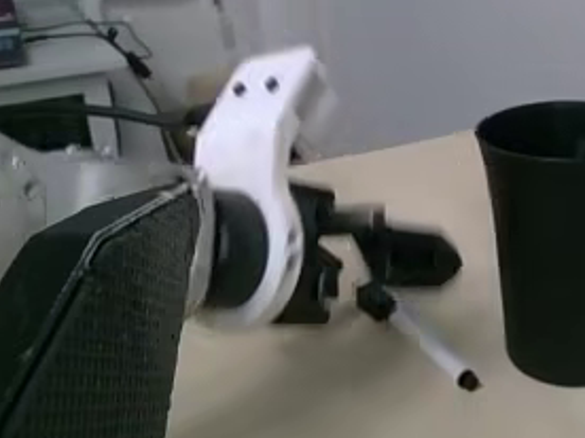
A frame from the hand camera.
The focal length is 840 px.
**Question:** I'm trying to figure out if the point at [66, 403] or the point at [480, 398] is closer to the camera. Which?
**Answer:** The point at [66, 403]

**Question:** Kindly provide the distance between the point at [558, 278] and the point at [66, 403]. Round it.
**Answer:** 31cm

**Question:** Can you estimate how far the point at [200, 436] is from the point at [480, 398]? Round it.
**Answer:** 12cm

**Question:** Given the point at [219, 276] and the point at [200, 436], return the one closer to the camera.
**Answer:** The point at [219, 276]

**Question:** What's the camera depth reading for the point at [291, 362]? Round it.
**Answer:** 42cm

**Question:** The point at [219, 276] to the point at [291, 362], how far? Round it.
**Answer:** 12cm

